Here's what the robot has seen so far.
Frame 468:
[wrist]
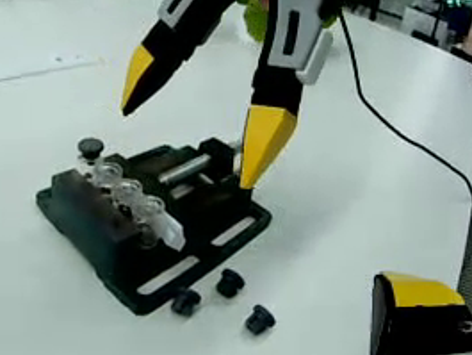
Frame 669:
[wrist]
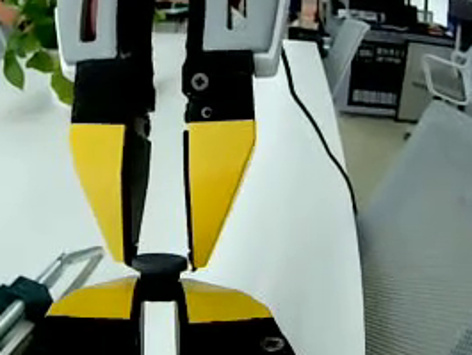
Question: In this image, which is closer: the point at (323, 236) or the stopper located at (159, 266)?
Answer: the stopper located at (159, 266)

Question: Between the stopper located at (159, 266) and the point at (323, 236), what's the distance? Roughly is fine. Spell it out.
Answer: thirty-two centimetres

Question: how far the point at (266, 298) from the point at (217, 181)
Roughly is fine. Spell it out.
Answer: twenty-four centimetres

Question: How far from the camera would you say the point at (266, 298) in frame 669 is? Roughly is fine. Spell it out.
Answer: thirty-three centimetres

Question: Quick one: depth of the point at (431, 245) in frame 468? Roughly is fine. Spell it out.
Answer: thirty-six centimetres

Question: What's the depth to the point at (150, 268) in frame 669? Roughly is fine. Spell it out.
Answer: twelve centimetres

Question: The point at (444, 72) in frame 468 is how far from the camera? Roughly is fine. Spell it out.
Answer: one hundred seventeen centimetres

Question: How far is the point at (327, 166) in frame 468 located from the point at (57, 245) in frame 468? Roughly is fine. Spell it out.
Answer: thirty-one centimetres

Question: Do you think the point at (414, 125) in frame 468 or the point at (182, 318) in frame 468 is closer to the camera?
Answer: the point at (182, 318) in frame 468

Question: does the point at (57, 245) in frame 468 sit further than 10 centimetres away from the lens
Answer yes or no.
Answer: yes

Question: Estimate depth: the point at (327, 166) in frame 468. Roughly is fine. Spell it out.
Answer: forty-four centimetres

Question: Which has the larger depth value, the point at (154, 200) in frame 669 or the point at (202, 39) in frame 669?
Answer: the point at (154, 200) in frame 669

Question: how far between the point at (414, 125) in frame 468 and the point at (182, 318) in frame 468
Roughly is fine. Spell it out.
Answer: fifty-six centimetres

